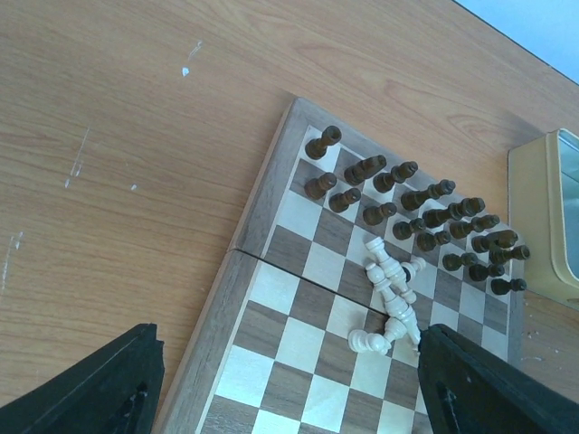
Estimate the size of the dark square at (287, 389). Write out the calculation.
Actual size ≈ 2.9 cm
Endpoints: (279, 414), (294, 368)
Size in pixels = √((294 − 279)² + (414 − 368)²) = 48 px
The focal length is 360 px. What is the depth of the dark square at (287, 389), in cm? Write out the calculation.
Distance from the camera = focal length × actual size ÷ size in pixels = 360 × 2.9 ÷ 48 = 21.8 cm
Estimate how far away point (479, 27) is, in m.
0.49
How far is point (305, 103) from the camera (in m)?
0.30
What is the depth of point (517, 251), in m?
0.32
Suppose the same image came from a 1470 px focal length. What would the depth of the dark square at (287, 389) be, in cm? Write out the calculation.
Distance from the camera = focal length × actual size ÷ size in pixels = 1470 × 2.9 ÷ 48 = 88.8 cm
